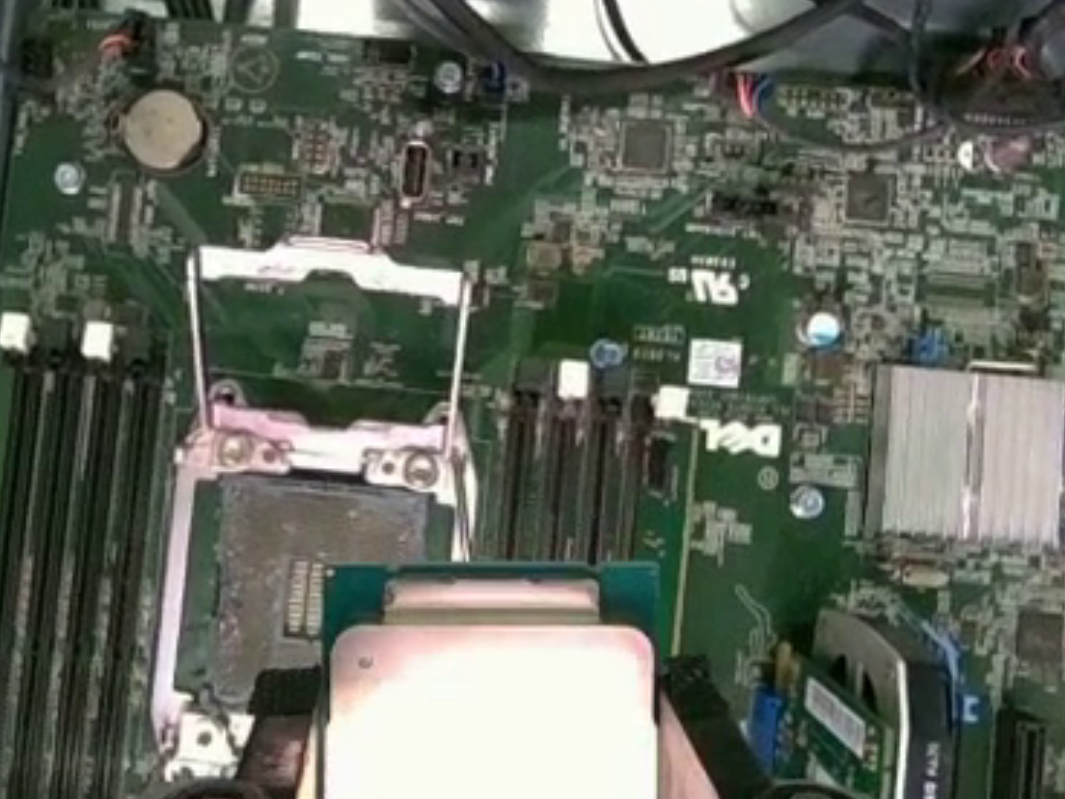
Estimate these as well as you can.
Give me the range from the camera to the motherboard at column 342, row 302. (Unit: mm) 293mm
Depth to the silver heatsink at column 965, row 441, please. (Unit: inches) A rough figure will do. 11in
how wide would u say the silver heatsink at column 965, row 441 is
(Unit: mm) 46mm
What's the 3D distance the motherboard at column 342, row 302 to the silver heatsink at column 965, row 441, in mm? 157mm
